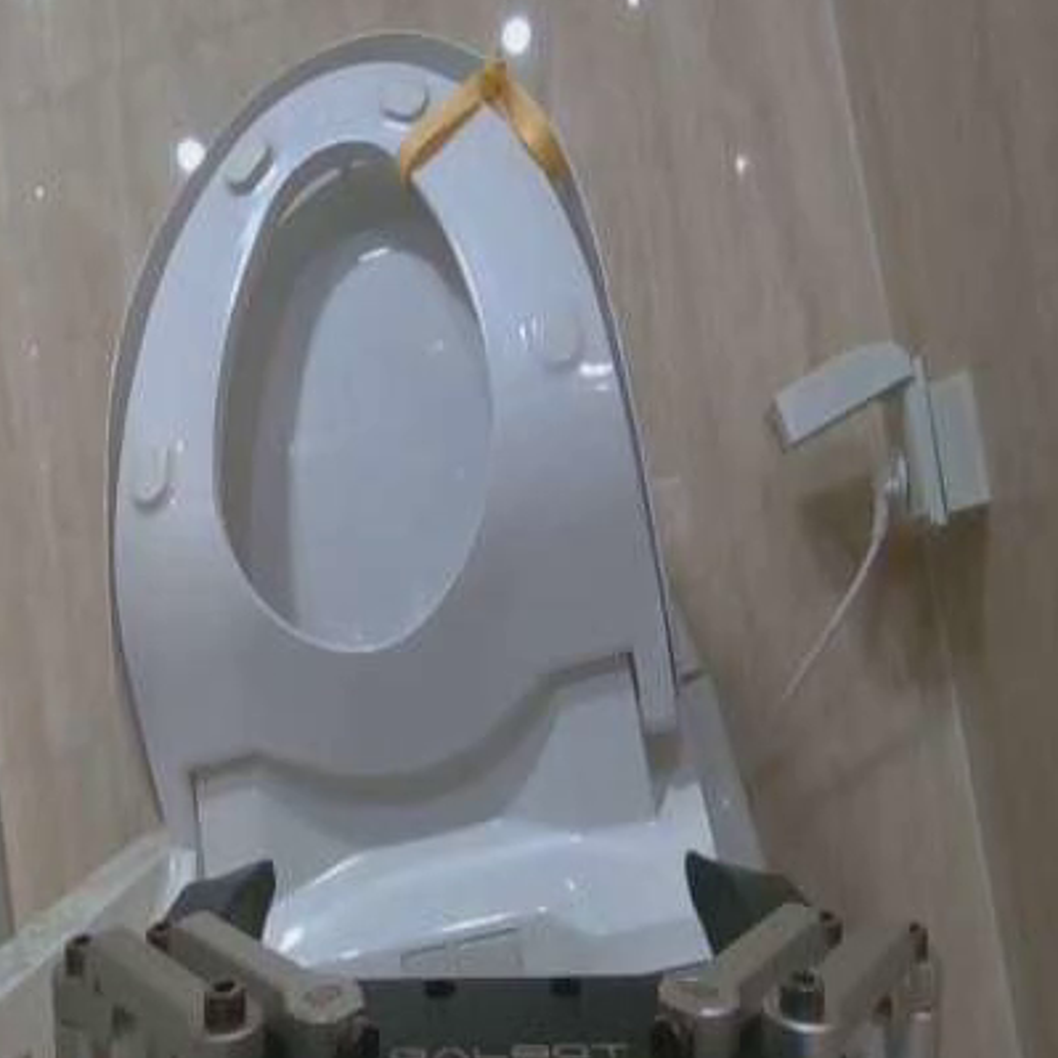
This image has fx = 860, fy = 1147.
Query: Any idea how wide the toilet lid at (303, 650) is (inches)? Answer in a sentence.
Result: Measured across, the toilet lid at (303, 650) comes to 14.5 in.
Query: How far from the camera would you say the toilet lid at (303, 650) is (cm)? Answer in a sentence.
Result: The distance between the lens and the toilet lid at (303, 650) is 55.6 cm.
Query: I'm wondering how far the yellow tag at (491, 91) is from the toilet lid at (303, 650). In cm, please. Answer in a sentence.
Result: The distance of the toilet lid at (303, 650) from the yellow tag at (491, 91) is about 34.1 cm.
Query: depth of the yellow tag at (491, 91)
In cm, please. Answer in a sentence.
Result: Looking through the camera, the yellow tag at (491, 91) is about 63.2 cm away.
